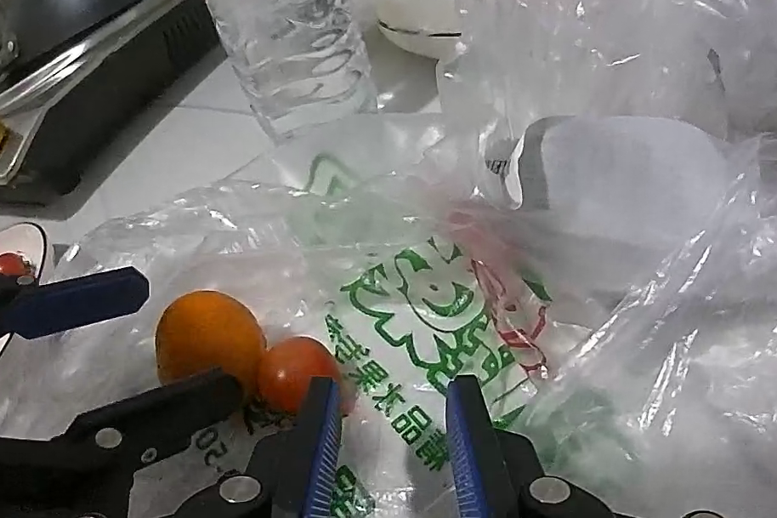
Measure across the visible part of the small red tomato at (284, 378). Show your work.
True size: about 2.8 cm
Edge pixels: (260, 395), (328, 349)
Size in the image = sqrt((328 - 260)^2 + (395 - 349)^2) = 82 px
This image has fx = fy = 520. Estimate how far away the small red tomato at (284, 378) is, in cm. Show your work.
Depth = focal length * true size / size in the image = 520 * 2.8 / 82 = 17.8 cm
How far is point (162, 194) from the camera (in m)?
0.315
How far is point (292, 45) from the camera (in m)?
0.229
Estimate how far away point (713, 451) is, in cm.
11.9
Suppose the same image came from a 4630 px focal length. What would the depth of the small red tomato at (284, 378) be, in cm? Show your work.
Depth = focal length * true size / size in the image = 4630 * 2.8 / 82 = 158.1 cm
